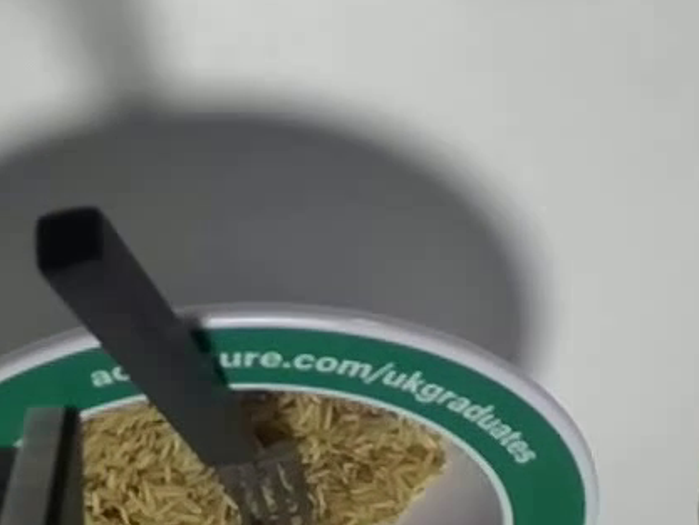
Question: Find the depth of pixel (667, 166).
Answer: 25.8 centimetres

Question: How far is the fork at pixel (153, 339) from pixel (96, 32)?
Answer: 7.4 centimetres

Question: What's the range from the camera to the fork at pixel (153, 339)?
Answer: 16.5 centimetres

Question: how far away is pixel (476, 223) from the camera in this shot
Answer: 26.2 centimetres

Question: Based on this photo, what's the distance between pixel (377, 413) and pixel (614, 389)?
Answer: 7.2 centimetres

